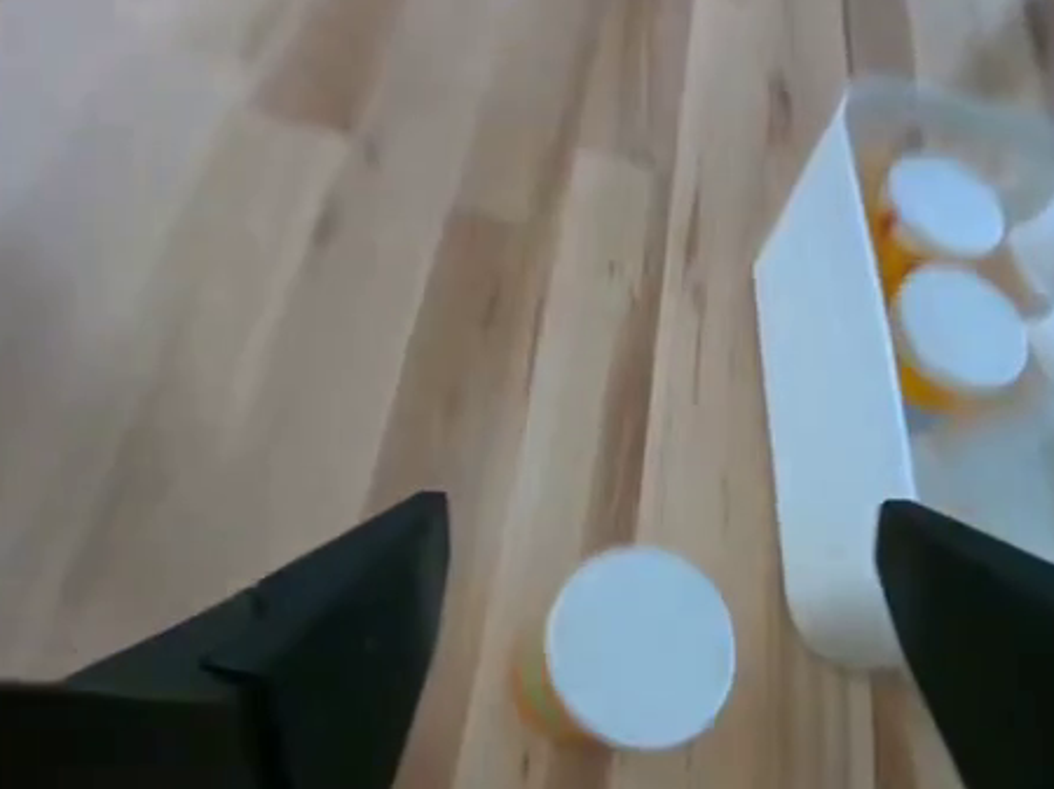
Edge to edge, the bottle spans 5 centimeters.
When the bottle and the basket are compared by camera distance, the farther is the basket.
